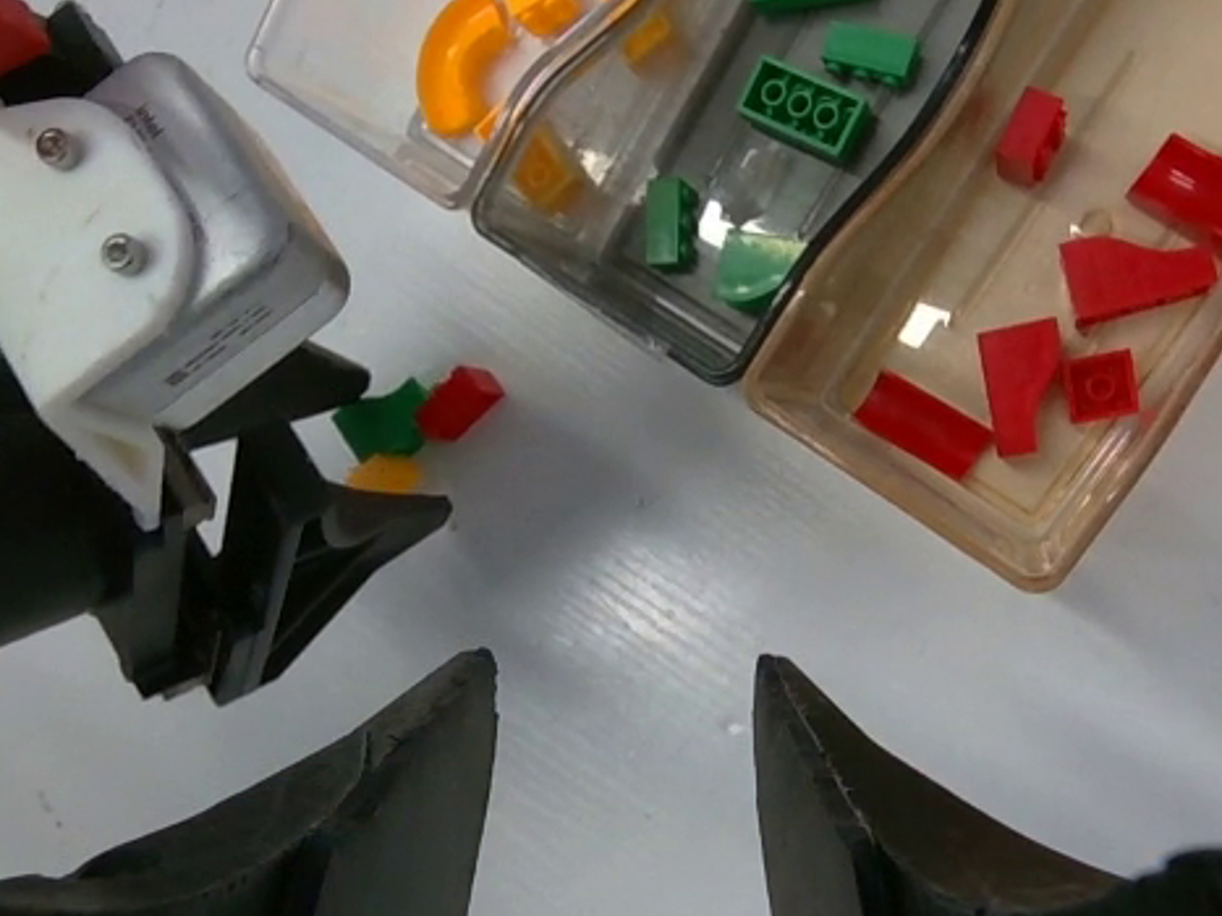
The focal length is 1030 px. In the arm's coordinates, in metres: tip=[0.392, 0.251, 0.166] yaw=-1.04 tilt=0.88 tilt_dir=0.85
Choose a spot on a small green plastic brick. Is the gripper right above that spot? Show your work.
Small green plastic brick: at (802, 111)
Going straight down, the gripper lands at: (831, 590)
Gap right in the image ~ -0.007 m
Gap up in the image ~ 0.130 m
Image right, in the arm's axes = (cos(yaw), sin(yaw)) = (cos(-1.04), sin(-1.04)) = (0.506, -0.862)
Image up, in the arm's axes = (-sin(yaw), cos(yaw)) = (0.862, 0.506)
Move = gap right * image right + gap up * image up = -0.007 * (0.506, -0.862) + 0.130 * (0.862, 0.506) = (0.109, 0.072) m
New position = tip + move = (0.392, 0.251) + (0.109, 0.072) = (0.501, 0.323) m
Distance to move = sqrt(0.109**2 + 0.072**2) = 0.131 m
Lined up (within 0.02 m)? 0.131 >= 0.02, so no
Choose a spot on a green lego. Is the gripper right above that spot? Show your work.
Green lego: at (872, 53)
Going straight down, the gripper lands at: (831, 590)
Gap right in the image ~ 0.012 m
Gap up in the image ~ 0.141 m
Image right, in the arm's axes = (cos(yaw), sin(yaw)) = (cos(-1.04), sin(-1.04)) = (0.506, -0.862)
Image up, in the arm's axes = (-sin(yaw), cos(yaw)) = (0.862, 0.506)
Move = gap right * image right + gap up * image up = 0.012 * (0.506, -0.862) + 0.141 * (0.862, 0.506) = (0.128, 0.061) m
New position = tip + move = (0.392, 0.251) + (0.128, 0.061) = (0.520, 0.312) m
Distance to move = sqrt(0.128**2 + 0.061**2) = 0.142 m
Lined up (within 0.02 m)? 0.142 >= 0.02, so no
